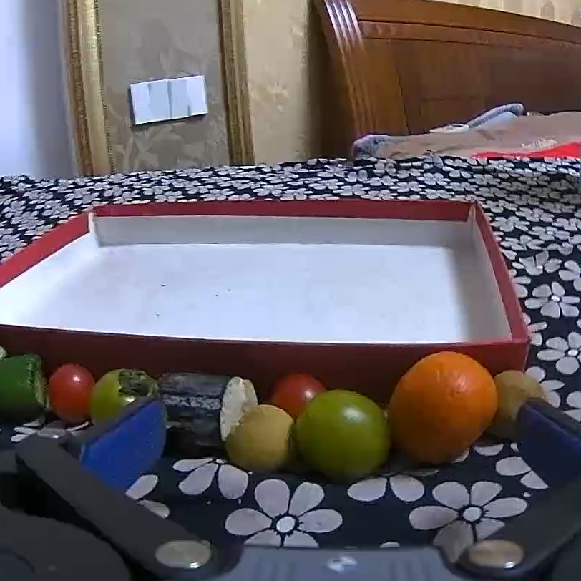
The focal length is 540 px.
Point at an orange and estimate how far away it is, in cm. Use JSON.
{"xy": [445, 406], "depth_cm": 17.9}
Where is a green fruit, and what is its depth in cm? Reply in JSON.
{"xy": [342, 433], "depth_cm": 18.2}
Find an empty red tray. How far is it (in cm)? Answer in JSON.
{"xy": [241, 348], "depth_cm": 22.9}
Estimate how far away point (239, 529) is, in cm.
16.2
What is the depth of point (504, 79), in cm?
166.4
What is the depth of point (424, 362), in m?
0.192
